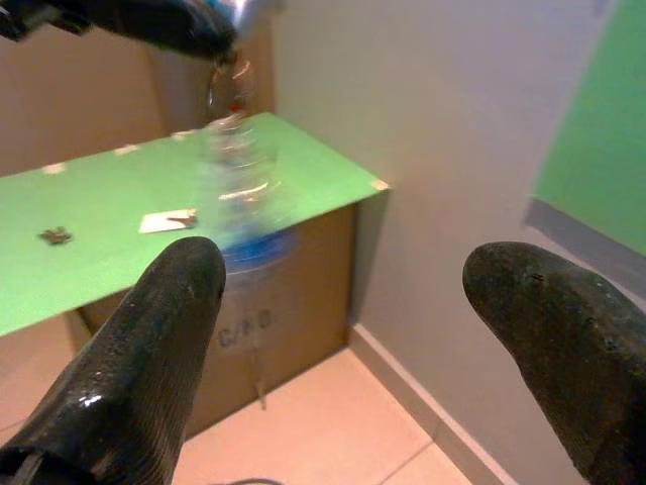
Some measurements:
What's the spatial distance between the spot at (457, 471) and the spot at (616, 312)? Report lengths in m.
0.917 metres
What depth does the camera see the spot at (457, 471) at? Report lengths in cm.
82.3 centimetres
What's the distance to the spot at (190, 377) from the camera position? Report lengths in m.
0.075 metres
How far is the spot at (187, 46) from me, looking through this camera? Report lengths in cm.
16.0 centimetres
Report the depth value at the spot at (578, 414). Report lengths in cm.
6.8 centimetres
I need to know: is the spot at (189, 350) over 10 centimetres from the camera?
no
